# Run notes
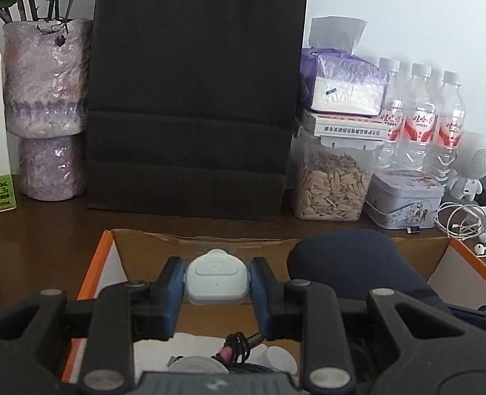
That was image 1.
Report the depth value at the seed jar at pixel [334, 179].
49.4cm.
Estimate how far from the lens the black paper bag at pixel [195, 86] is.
44.1cm.
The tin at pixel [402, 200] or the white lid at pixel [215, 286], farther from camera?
The tin.
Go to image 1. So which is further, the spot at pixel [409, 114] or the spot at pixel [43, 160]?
The spot at pixel [409, 114].
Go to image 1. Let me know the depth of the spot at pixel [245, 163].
47.9cm.
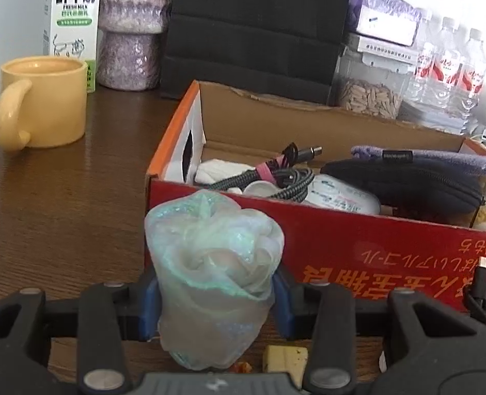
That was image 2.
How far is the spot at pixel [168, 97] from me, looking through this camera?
56.4cm.
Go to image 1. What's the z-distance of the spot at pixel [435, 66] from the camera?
56.6cm.
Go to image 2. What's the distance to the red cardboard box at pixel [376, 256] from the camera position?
20.5cm.
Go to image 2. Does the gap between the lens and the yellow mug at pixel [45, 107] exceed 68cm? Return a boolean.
False
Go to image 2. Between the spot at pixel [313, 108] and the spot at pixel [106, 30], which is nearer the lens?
The spot at pixel [313, 108].
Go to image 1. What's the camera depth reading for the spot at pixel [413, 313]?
8.8cm.
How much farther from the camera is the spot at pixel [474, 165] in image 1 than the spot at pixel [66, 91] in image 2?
24.7cm.
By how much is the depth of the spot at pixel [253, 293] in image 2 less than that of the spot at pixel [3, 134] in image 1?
27.6cm.
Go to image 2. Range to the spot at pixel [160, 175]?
19.3cm.
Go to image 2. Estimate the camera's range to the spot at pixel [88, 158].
34.4cm.
